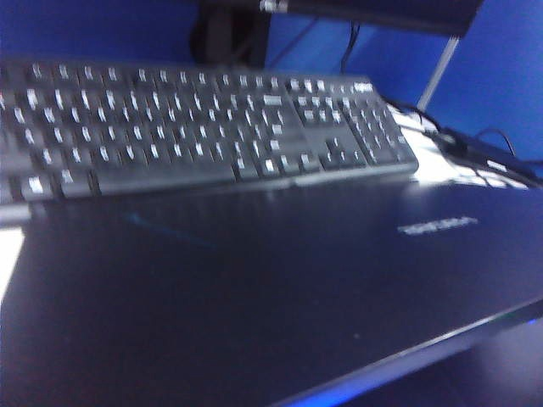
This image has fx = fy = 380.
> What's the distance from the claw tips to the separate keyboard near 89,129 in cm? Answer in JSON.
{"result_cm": 27.3}
